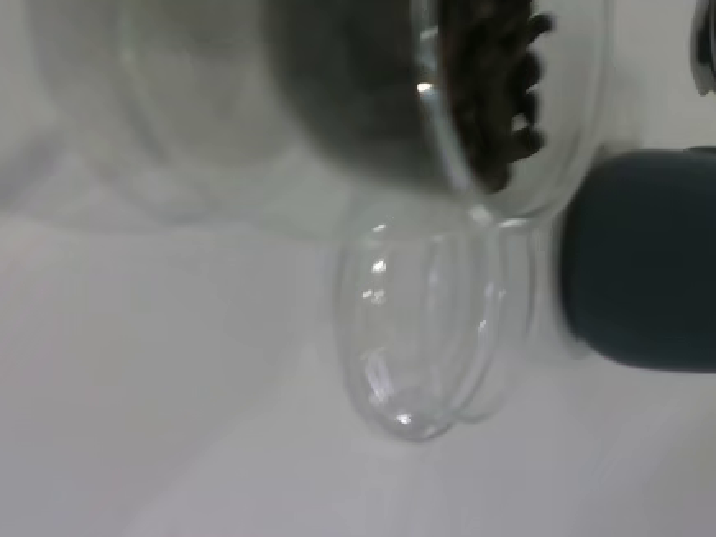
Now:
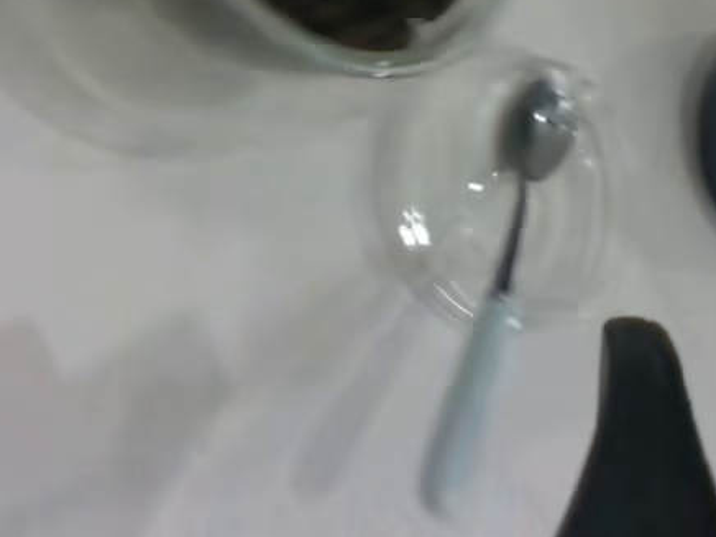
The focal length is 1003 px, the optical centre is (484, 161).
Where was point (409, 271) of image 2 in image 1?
[348, 358]
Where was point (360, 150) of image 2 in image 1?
[332, 234]
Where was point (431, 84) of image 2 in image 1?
hidden
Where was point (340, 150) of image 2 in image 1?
[317, 233]
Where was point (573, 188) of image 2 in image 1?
[475, 282]
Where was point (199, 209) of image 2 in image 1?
[199, 286]
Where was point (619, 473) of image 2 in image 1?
on the gripper
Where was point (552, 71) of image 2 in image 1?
hidden
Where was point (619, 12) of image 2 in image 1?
hidden
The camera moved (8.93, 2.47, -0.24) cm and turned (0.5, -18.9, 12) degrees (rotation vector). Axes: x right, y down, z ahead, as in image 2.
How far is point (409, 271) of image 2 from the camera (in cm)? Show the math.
Same point in image 1: (348, 358)
Lens distortion: small
Without the rotation = (348, 358) rotated by (-0.5, 18.9, -12) degrees = (726, 360)
Shift in x = 726 - 409 = 317 px
Pixels from centre = 726 - 484 = 242 px
Depth = (focal length · move right - pixels from centre · move ahead) / shift = (1003 · 8.93 - 242 · (-0.24)) / 317 = (8956.79 - (-58.08)) / 317 = 9014.87 / 317 = 28.4 cm
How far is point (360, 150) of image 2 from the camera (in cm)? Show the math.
Same point in image 1: (332, 234)
Lens distortion: small
Without the rotation = (332, 234) rotated by (-0.5, 18.9, -12) degrees = (683, 239)
Shift in x = 683 - 360 = 323 px
Pixels from centre = 683 - 484 = 199 px
Depth = (focal length · move right - pixels from centre · move ahead) / shift = (1003 · 8.93 - 199 · (-0.24)) / 323 = (8956.79 - (-47.76)) / 323 = 9004.55 / 323 = 27.9 cm
